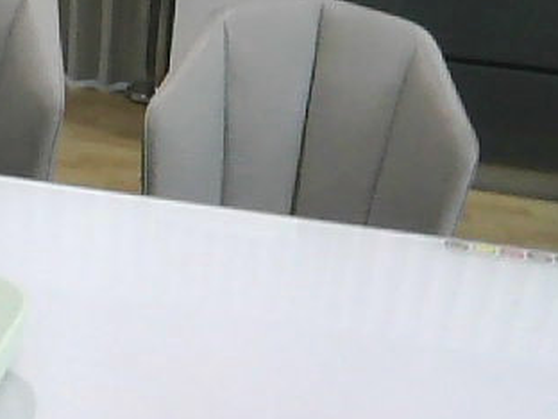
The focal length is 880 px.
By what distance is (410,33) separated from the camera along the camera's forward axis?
135.2cm

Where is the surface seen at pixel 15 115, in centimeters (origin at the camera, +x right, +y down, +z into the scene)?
(-39.0, -14.0, 128.6)

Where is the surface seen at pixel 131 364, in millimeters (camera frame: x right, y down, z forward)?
(-105, 111, 619)

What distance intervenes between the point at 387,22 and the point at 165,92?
0.355 meters

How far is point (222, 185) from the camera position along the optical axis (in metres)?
1.345

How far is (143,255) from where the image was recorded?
2.596 feet

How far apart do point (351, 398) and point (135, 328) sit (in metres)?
0.172

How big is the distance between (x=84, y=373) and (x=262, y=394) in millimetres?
125

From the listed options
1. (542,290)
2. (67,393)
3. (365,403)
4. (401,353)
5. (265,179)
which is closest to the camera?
(67,393)

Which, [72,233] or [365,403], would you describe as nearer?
[365,403]

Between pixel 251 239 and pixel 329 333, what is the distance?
0.180m

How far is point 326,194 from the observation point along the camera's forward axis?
1367 mm

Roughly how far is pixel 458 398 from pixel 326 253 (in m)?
0.244

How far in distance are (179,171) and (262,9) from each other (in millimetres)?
277

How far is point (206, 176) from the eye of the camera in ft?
4.316

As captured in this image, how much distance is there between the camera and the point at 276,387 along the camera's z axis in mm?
623

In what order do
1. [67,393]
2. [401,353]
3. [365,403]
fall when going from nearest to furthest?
[67,393]
[365,403]
[401,353]

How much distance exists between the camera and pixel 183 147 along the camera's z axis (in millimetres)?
1279

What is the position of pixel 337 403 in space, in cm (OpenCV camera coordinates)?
(4.1, 13.6, 61.9)

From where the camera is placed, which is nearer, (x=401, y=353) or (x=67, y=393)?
(x=67, y=393)

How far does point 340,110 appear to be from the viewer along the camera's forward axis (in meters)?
1.350

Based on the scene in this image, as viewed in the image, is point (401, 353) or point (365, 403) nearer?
point (365, 403)

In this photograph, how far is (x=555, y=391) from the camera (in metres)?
0.682
